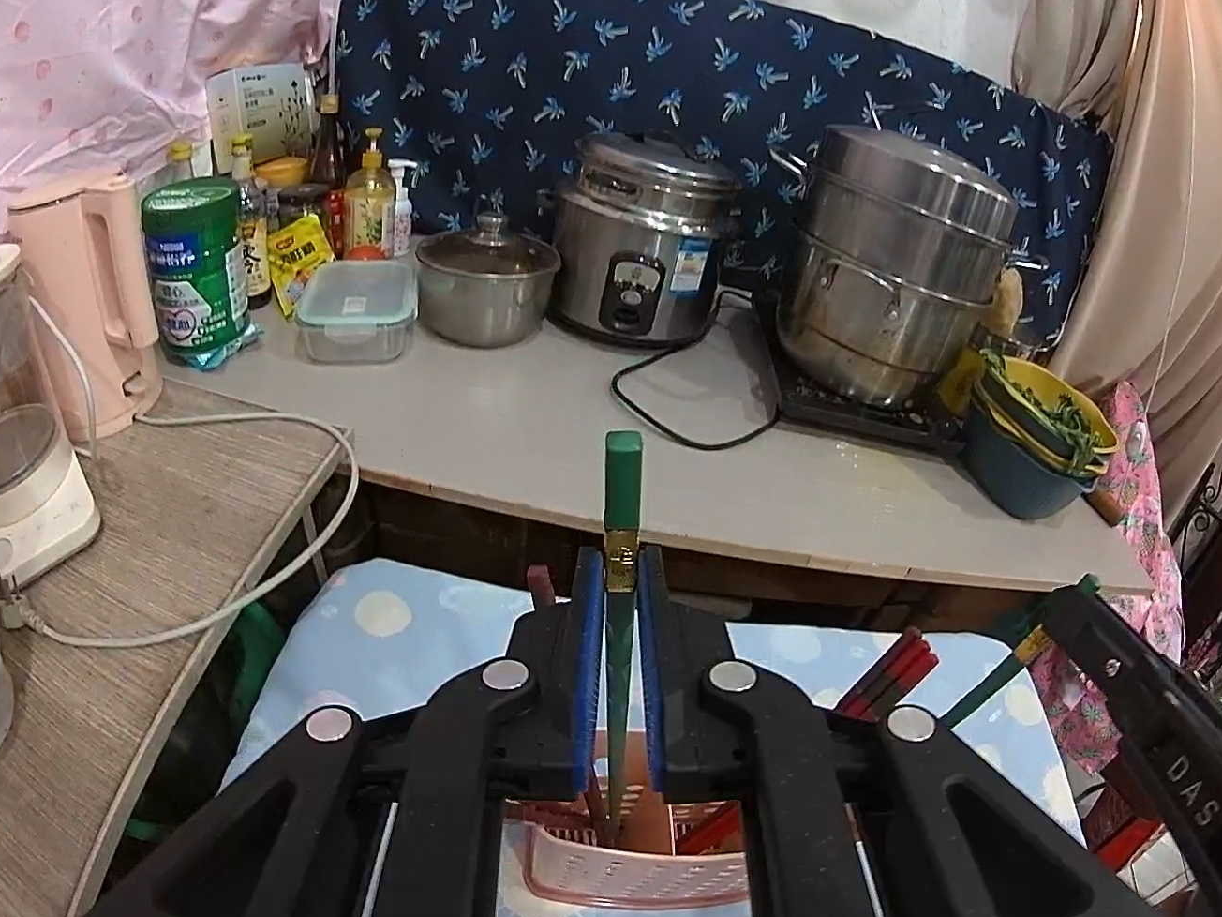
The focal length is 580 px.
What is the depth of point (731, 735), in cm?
7.1
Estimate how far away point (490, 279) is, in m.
0.656
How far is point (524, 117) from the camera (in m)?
0.876
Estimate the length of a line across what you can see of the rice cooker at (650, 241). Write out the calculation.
Actual span ≈ 22.2 cm
Opposite edges: (556, 221), (721, 257)
Span in pixels = √((721 − 556)² + (257 − 221)²) = 169 px
